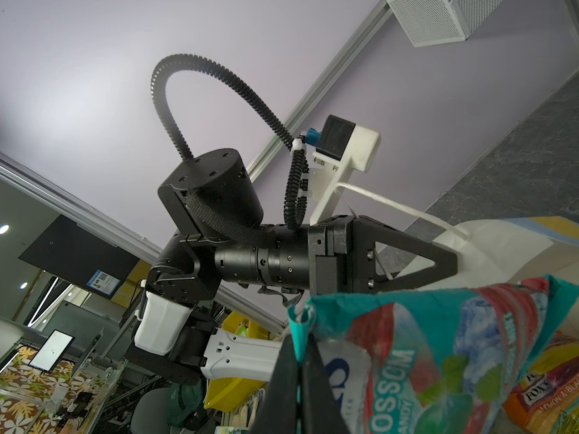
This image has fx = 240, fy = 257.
Q1. farther from camera: the spot at x=323, y=136 or the spot at x=278, y=103?
A: the spot at x=278, y=103 B: the spot at x=323, y=136
A1. A

Q2. I'd like the distance from the camera to the spot at x=236, y=338.
A: 0.28 m B: 0.41 m
A2. B

Q3. how far between the spot at x=436, y=132 and the spot at x=278, y=103
A: 0.19 m B: 1.25 m C: 0.67 m D: 0.36 m
A3. D

